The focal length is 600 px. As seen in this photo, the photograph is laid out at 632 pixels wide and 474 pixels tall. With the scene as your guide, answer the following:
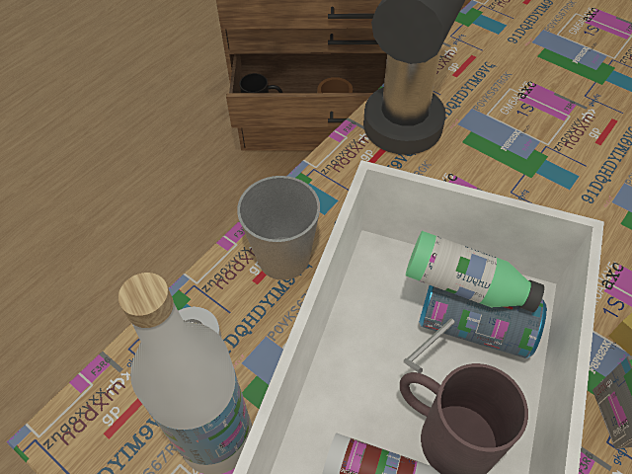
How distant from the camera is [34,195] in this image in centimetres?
178.7

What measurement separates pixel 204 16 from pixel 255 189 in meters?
1.80

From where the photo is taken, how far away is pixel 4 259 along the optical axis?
1.66 m

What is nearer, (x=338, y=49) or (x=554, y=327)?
(x=554, y=327)

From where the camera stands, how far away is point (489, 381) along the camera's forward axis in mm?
555

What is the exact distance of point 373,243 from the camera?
0.74 meters

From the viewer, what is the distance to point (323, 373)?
650 millimetres

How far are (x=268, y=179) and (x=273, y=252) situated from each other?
86 millimetres

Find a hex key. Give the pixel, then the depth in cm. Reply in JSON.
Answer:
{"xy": [426, 345], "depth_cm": 58.0}

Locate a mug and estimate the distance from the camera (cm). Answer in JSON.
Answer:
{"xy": [471, 415], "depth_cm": 61.9}

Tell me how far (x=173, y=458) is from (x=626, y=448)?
456mm

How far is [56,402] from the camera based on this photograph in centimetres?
63.9

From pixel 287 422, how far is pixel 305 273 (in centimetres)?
18.6

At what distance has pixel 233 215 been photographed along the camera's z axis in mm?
1735

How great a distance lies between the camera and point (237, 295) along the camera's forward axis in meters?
0.71

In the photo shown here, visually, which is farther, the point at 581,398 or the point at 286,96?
the point at 286,96

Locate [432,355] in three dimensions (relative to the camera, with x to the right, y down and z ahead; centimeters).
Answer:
(12.8, 13.0, 66.1)

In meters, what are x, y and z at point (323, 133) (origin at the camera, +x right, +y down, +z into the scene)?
(0.022, -0.309, 1.797)

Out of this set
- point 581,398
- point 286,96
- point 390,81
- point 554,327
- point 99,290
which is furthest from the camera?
point 99,290
